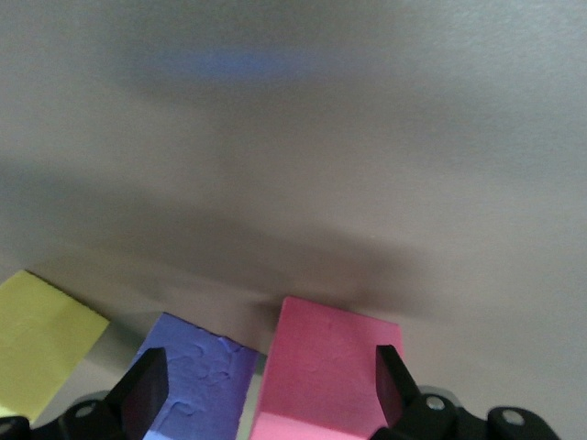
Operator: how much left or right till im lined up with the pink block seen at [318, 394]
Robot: Right by 19mm.
